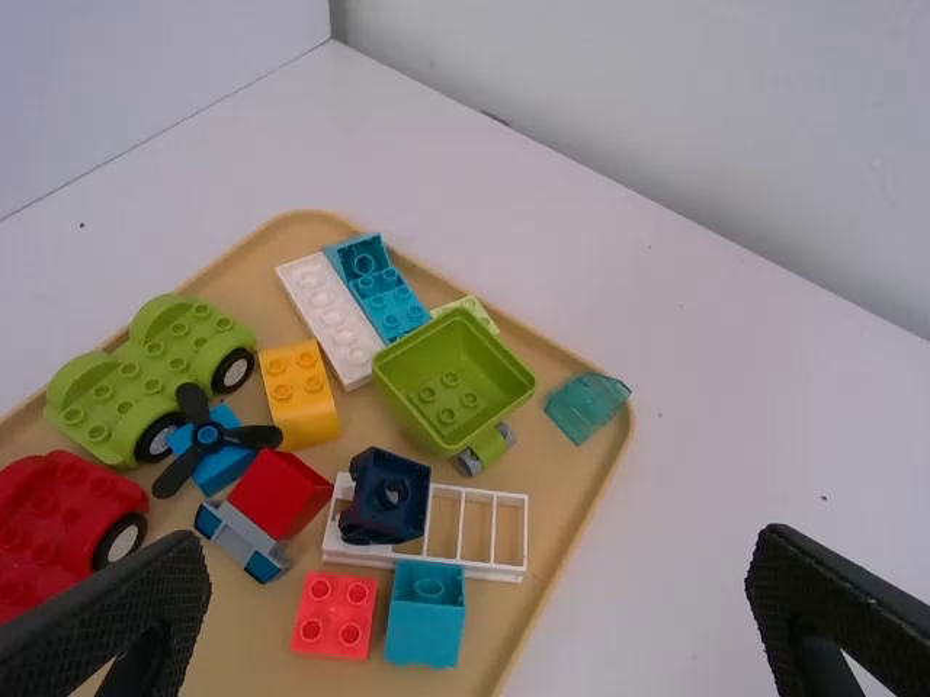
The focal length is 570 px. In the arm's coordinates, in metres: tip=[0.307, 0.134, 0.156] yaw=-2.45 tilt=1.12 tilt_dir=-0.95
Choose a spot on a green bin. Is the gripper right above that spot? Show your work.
Green bin: pixel (452, 381)
Where the gripper would land: below the image
Offset right in the image ≈ 0.009 m
Offset up in the image ≈ 0.151 m
Image right, in the arm's axes = (cos(yaw), sin(yaw)) = (cos(-2.45), sin(-2.45)) = (-0.770, -0.638)
Image up, in the arm's axes = (-sin(yaw), cos(yaw)) = (0.638, -0.770)
Move = offset right × image right + offset up × image up = 0.009 × (-0.770, -0.638) + 0.151 × (0.638, -0.770) = (0.089, -0.122) m
Target = tip + move = (0.307, 0.134) + (0.089, -0.122) = (0.396, 0.012) m
Length of the move = √(0.089² + (-0.122)²) = 0.151 m
Lined up (within 0.02 m)? 0.151 ≥ 0.02, so no
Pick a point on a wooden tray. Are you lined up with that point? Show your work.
Wooden tray: pixel (560, 561)
Where the gripper would land: below the image
Offset right in the image ≈ 0.069 m
Offset up in the image ≈ 0.063 m
Image right, in the arm's axes = (cos(yaw), sin(yaw)) = (cos(-2.45), sin(-2.45)) = (-0.770, -0.638)
Image up, in the arm's axes = (-sin(yaw), cos(yaw)) = (0.638, -0.770)
Move = offset right × image right + offset up × image up = 0.069 × (-0.770, -0.638) + 0.063 × (0.638, -0.770) = (-0.013, -0.093) m
Target = tip + move = (0.307, 0.134) + (-0.013, -0.093) = (0.294, 0.041) m
Length of the move = √((-0.013)² + (-0.093)²) = 0.094 m
Lined up (within 0.02 m)? 0.094 ≥ 0.02, so no
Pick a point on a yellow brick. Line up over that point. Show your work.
Yellow brick: pixel (300, 395)
Where the gripper would land: below the image
Offset right in the image ≈ -0.070 m
Offset up in the image ≈ 0.133 m
Image right, in the arm's axes = (cos(yaw), sin(yaw)) = (cos(-2.45), sin(-2.45)) = (-0.770, -0.638)
Image up, in the arm's axes = (-sin(yaw), cos(yaw)) = (0.638, -0.770)
Move = offset right × image right + offset up × image up = -0.070 × (-0.770, -0.638) + 0.133 × (0.638, -0.770) = (0.139, -0.058) m
Target = tip + move = (0.307, 0.134) + (0.139, -0.058) = (0.446, 0.076) m
Length of the move = √(0.139² + (-0.058)²) = 0.151 m
Lined up already (within 0.02 m)? 0.151 ≥ 0.02, so no
